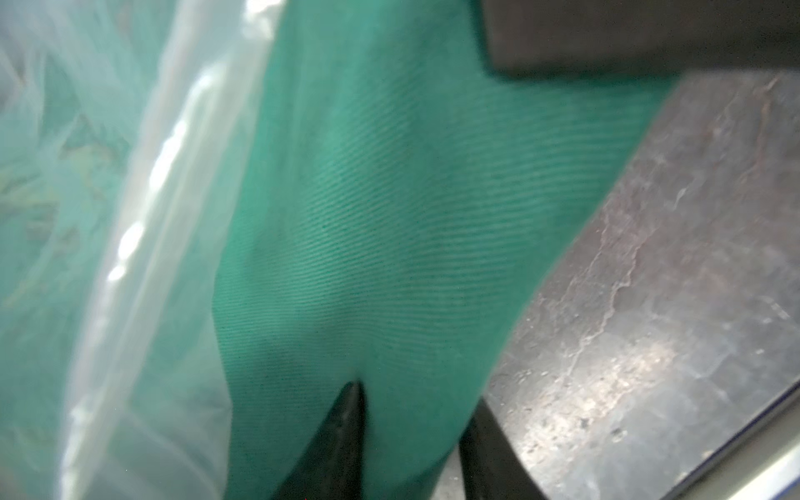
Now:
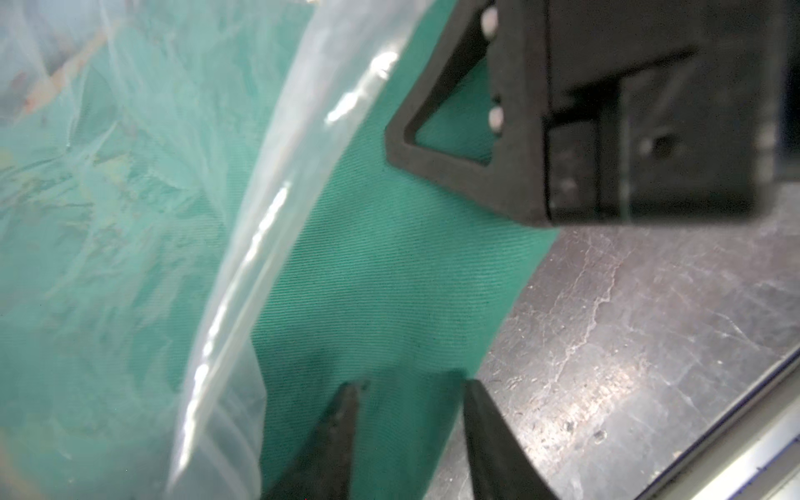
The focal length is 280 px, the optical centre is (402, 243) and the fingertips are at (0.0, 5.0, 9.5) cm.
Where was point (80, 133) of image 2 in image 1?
[47, 127]
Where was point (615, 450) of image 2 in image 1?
[635, 449]
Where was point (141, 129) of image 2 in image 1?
[99, 118]
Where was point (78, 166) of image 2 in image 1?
[46, 162]
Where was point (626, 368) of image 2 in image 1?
[649, 360]
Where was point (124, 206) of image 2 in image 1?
[88, 201]
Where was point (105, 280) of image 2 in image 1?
[67, 283]
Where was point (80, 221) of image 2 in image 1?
[44, 221]
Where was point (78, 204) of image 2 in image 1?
[44, 203]
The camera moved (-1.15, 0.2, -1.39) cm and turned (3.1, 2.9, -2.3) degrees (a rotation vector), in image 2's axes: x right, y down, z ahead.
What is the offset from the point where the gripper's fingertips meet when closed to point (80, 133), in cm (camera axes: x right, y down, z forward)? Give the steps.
Same point in image 1: (47, 127)
Lens distortion: small
Without the rotation = (47, 127) rotated by (-3.1, -2.9, 2.3) degrees = (22, 122)
Parallax in x = 22 - 80 = -58 px
Pixels from centre = 22 - 402 = -380 px
Depth = (focal length * move right - pixels from centre * move ahead) / parallax = (280 * (-1.15) - (-380) * (-1.39)) / (-58) = (-322 - 528.2) / (-58) = -850.2 / (-58) = 14.7 cm
Right of the camera: about -17.0 cm
Down from the camera: about -5.4 cm
From the fingertips = (right, down, depth) - fingertips = (-17.0, -5.4, 14.7) - (0.0, 5.0, 9.5) = (-17.0, -10.4, 5.2) cm
Between the fingers? no
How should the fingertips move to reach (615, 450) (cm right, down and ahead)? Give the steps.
Same point in image 1: (635, 449)
Lens distortion: small
Without the rotation = (635, 449) rotated by (-3.1, -2.9, 2.3) degrees = (613, 474)
Parallax in y = 474 - 450 = 24 px
Pixels from centre = 474 - 243 = 231 px
Depth = (focal length * move down - pixels from centre * move ahead) / parallax = (280 * 0.2 - 231 * (-1.39)) / 24 = (56 - (-321.09)) / 24 = 377.09 / 24 = 15.7 cm
Right of the camera: about 11.9 cm
Down from the camera: about 10.9 cm
From the fingertips = (right, down, depth) - fingertips = (11.9, 10.9, 15.7) - (0.0, 5.0, 9.5) = (11.9, 5.9, 6.2) cm
Between the fingers? no
